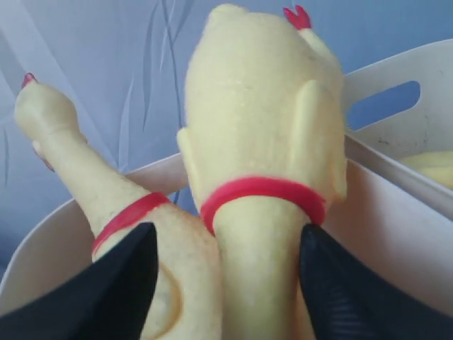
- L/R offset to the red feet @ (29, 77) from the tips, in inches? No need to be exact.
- Roughly 5 in left.
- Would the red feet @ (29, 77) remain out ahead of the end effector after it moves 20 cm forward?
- no
